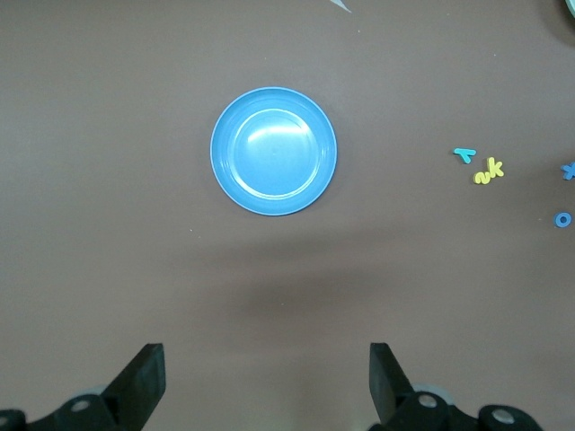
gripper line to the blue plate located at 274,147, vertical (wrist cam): up by 5.6 in
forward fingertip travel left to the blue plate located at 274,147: 16.0 in
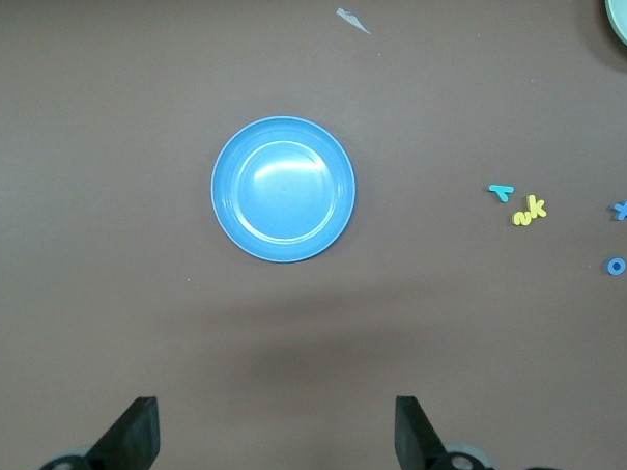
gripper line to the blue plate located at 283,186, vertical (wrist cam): up by 4.8 in
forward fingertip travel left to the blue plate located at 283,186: 16.3 in
